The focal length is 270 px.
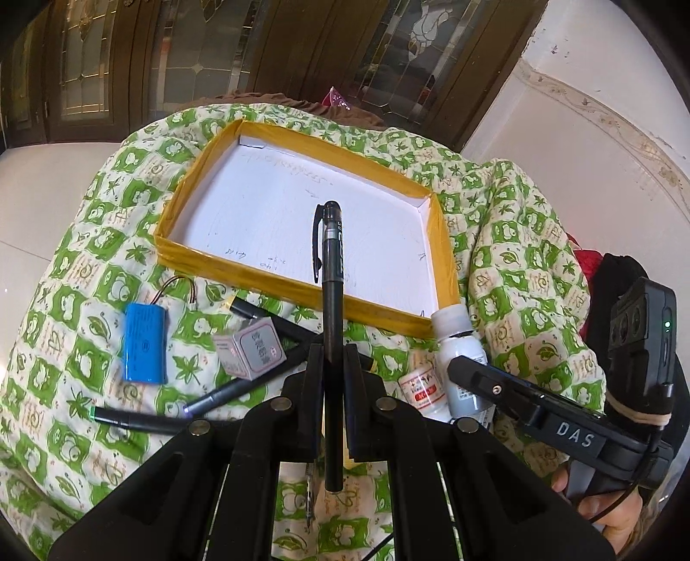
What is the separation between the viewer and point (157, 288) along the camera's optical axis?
0.203 metres

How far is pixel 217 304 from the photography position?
223 mm

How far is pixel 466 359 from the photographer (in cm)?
14.8

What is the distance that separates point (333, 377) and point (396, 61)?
1162 millimetres

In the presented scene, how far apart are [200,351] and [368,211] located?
10.76 inches

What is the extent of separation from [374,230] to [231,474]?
323 millimetres

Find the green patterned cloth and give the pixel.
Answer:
[77, 310]

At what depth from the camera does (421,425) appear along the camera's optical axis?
6.7 centimetres

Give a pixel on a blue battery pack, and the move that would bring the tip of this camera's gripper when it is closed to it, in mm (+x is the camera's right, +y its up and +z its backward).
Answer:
[145,345], offset (-146, -13, -38)

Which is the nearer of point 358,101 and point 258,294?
point 258,294

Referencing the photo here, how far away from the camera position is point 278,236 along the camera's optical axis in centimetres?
27.8

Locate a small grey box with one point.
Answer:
[255, 347]

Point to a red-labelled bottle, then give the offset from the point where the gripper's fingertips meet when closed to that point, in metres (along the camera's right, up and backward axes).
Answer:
(424,389), offset (0.084, -0.060, -0.086)

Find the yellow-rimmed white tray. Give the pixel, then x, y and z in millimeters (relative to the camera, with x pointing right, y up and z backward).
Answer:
(276, 285), at (-46, -1, -218)

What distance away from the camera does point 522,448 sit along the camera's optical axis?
0.574 ft

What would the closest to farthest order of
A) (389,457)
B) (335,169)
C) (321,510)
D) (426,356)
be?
(389,457)
(321,510)
(426,356)
(335,169)

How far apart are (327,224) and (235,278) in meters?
0.123

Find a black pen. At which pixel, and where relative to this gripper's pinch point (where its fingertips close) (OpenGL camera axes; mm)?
(331,276), offset (0, 38, 10)

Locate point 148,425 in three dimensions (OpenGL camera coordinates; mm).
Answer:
(-135, -104, -140)

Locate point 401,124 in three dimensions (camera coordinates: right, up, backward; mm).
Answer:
(308, 703, -1002)

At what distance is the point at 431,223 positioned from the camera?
371 millimetres

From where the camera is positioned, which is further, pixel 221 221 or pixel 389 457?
pixel 221 221

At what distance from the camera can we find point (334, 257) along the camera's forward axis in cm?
12.3
